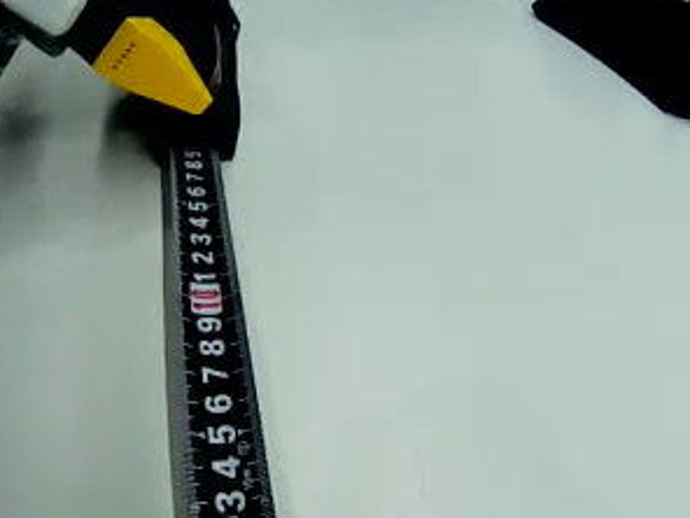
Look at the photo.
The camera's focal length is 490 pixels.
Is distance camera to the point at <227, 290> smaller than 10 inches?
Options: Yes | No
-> Yes
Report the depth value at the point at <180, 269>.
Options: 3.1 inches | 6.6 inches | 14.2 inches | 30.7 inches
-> 6.6 inches
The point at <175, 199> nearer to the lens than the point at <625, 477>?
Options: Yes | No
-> No
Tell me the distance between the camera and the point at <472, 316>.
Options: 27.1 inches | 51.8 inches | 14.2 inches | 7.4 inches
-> 7.4 inches
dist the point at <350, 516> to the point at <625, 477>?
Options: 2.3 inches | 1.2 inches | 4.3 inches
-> 4.3 inches
